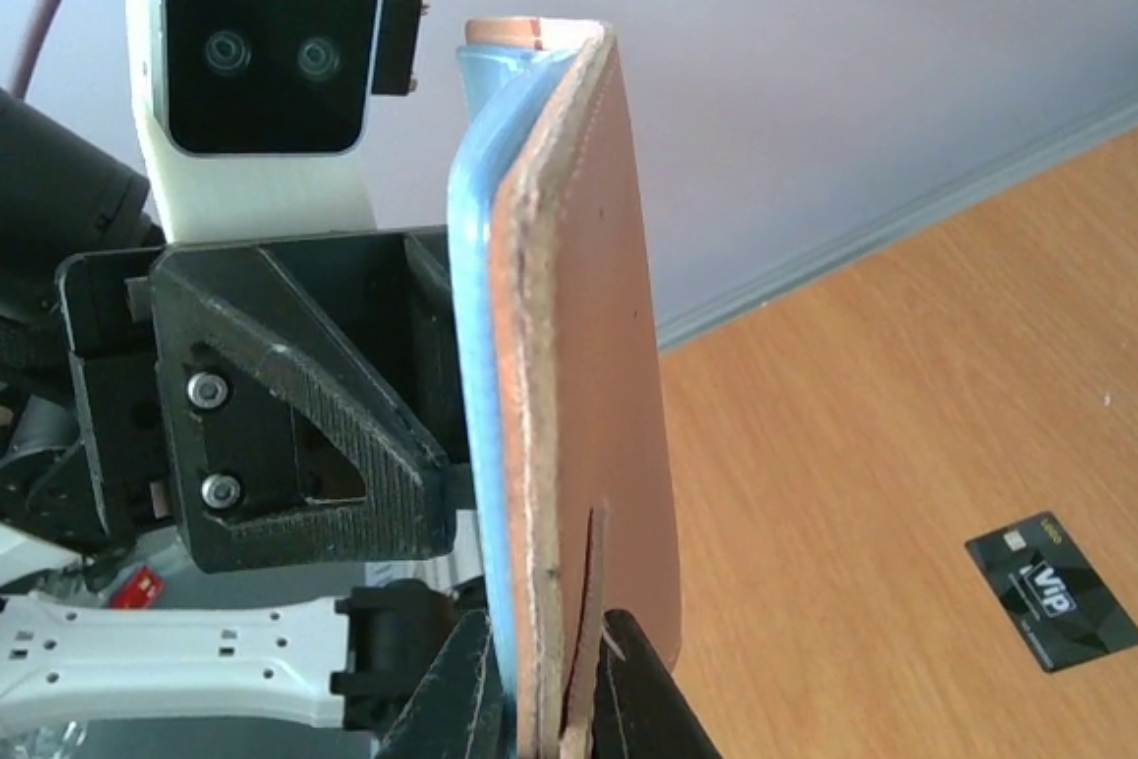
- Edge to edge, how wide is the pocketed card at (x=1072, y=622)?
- about 5.5 centimeters
